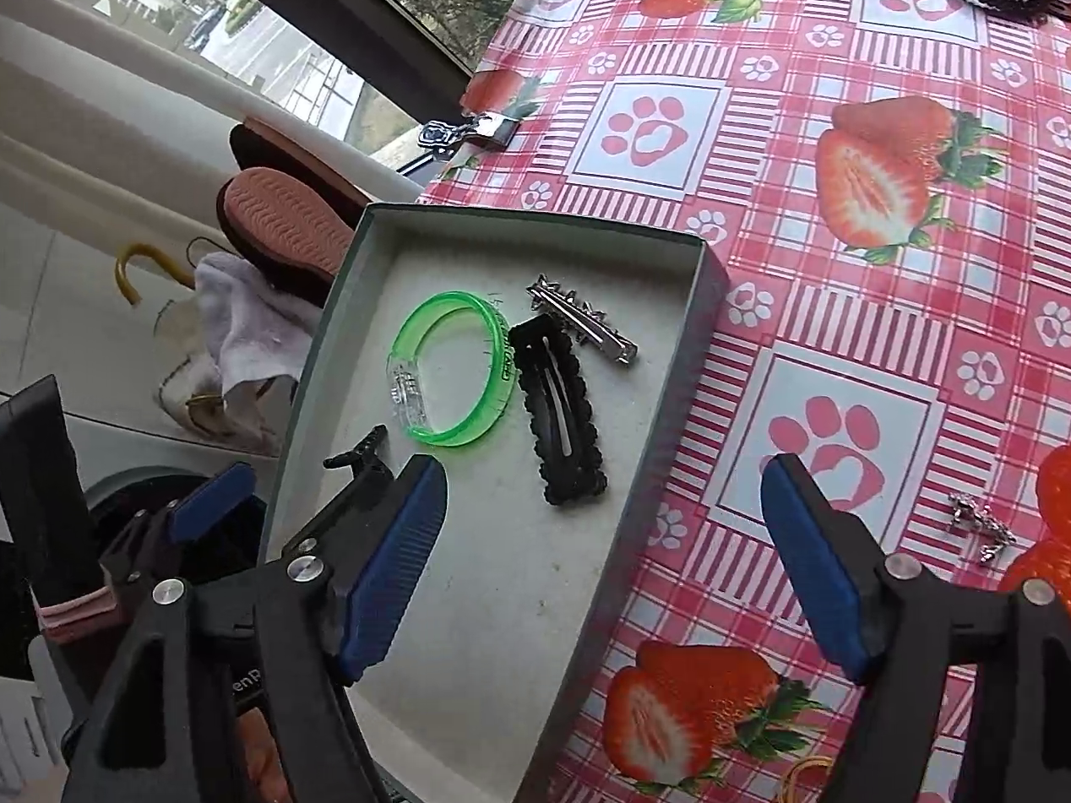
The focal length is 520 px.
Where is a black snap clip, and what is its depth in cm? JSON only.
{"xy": [562, 416], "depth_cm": 21.6}
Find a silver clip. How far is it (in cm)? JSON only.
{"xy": [583, 319], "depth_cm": 21.9}
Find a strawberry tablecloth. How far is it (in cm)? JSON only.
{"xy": [912, 24], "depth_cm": 19.7}
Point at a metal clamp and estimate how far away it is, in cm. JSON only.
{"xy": [469, 129], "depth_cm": 31.0}
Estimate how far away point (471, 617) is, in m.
0.211
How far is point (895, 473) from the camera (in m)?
0.159
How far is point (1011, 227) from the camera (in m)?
0.158
